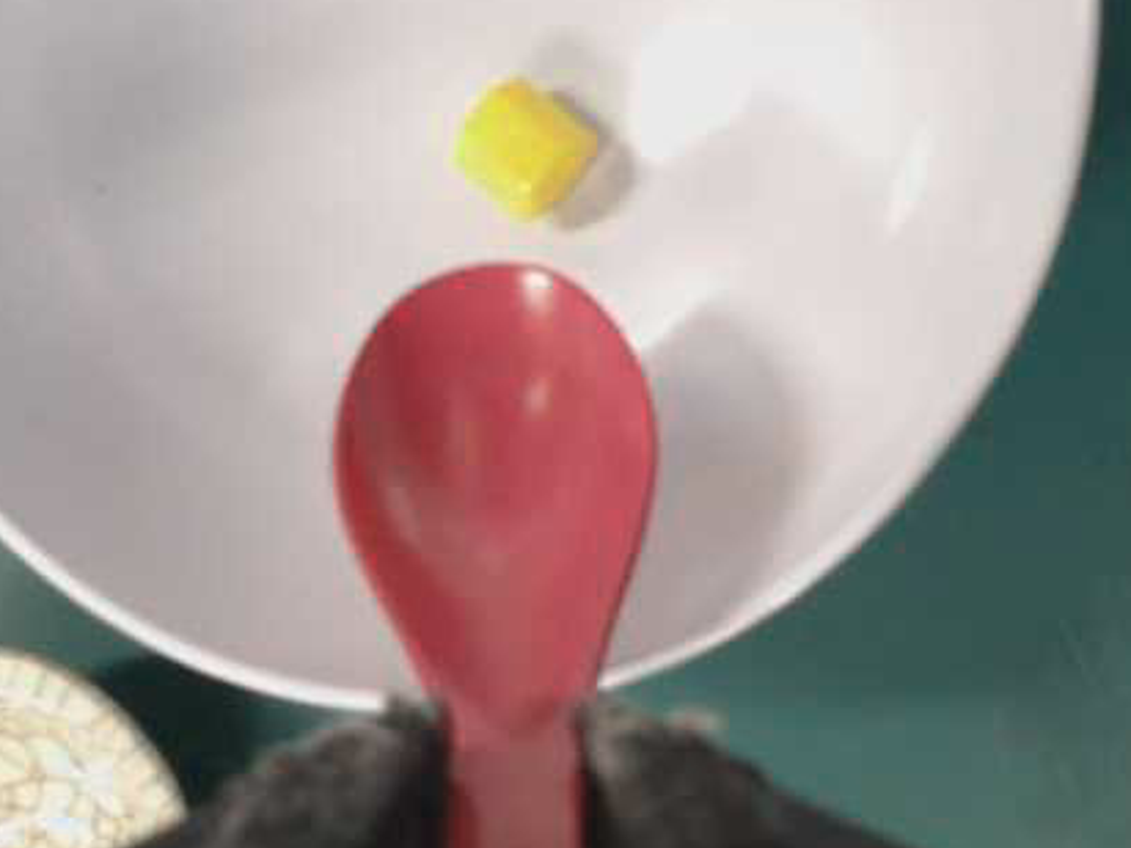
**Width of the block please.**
1.7 centimetres

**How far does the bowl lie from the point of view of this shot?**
24.1 centimetres

